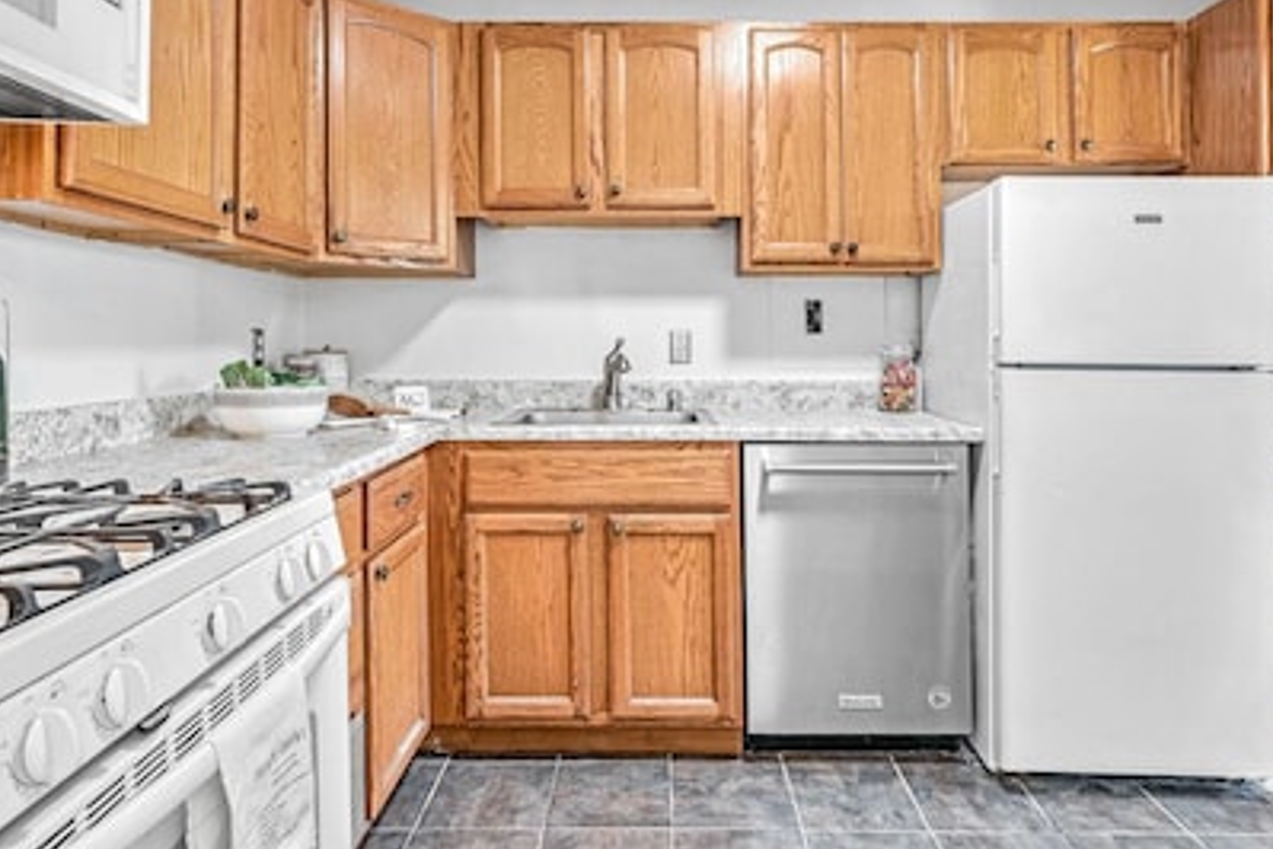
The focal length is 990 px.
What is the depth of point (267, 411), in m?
2.368
